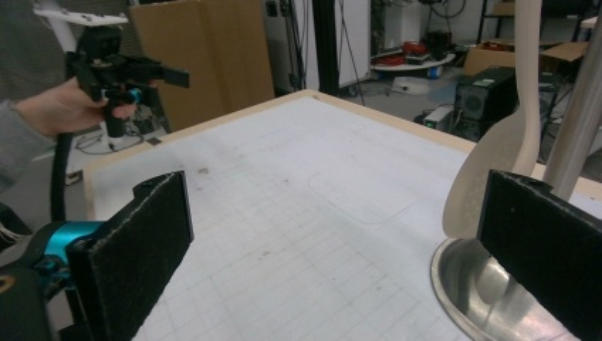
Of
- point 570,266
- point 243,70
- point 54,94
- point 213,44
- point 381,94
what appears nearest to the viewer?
point 570,266

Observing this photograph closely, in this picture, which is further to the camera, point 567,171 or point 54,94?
point 54,94

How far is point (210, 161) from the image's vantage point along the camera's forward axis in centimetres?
55.5

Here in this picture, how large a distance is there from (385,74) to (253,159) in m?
2.890

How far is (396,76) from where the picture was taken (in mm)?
3089

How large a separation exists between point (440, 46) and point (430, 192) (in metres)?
3.284

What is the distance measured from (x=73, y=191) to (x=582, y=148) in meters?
2.446

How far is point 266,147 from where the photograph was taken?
57.5 centimetres

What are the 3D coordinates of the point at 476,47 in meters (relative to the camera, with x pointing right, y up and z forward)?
(1.468, 1.023, 2.563)

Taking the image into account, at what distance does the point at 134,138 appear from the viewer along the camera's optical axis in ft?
7.290

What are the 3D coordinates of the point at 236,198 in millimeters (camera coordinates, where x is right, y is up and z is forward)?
(-93, -41, 445)

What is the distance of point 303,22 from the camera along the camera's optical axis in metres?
1.720

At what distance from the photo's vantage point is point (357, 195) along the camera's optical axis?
41.7 centimetres

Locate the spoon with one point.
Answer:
(499, 159)

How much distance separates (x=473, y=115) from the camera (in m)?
1.626

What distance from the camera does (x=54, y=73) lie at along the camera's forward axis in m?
2.307

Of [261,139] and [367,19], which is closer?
[261,139]

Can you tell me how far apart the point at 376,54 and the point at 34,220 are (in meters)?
2.973
